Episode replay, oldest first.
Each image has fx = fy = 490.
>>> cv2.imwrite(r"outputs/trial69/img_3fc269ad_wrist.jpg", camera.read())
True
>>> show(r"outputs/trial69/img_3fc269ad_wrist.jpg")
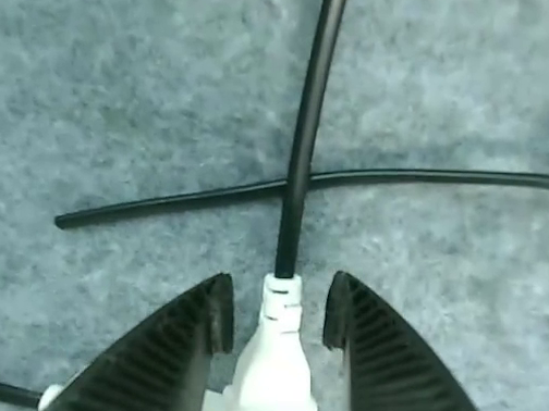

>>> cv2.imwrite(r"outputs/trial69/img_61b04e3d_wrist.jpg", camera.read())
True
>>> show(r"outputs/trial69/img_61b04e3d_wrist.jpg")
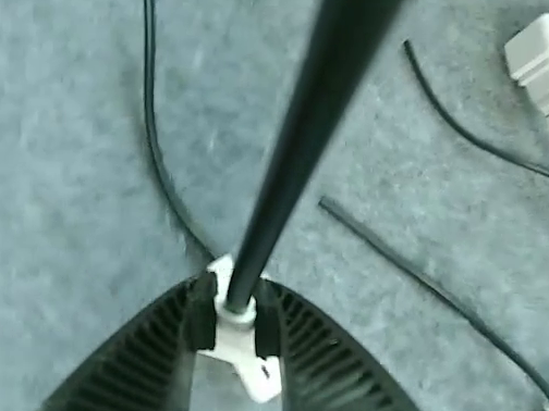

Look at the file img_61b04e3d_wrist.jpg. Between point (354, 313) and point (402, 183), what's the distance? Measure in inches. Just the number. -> 2.5
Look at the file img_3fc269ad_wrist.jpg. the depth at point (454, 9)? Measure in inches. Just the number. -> 4.4
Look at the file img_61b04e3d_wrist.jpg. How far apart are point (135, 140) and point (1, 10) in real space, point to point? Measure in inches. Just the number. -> 3.4
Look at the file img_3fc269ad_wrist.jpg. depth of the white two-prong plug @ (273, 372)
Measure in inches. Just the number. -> 4.6
